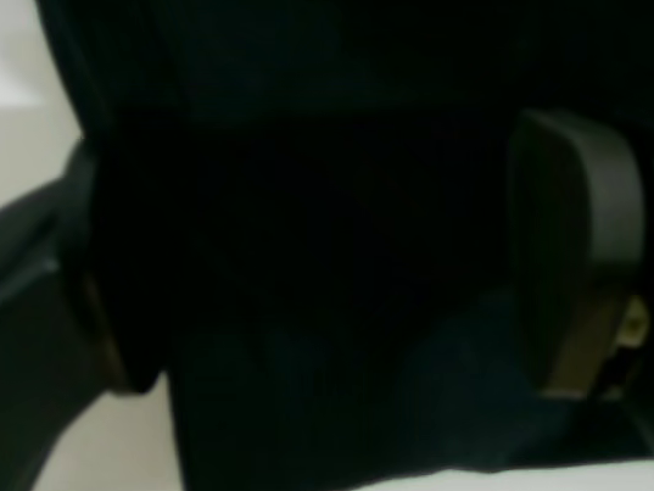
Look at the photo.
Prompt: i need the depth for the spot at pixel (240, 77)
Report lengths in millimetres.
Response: 103

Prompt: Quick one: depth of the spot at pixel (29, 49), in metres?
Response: 0.120

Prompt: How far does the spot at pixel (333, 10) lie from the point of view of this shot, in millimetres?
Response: 100

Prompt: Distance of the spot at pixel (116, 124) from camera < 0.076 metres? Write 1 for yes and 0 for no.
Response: 0

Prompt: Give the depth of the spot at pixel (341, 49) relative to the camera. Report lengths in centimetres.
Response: 10.2

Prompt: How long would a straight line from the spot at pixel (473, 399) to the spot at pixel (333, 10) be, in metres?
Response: 0.070

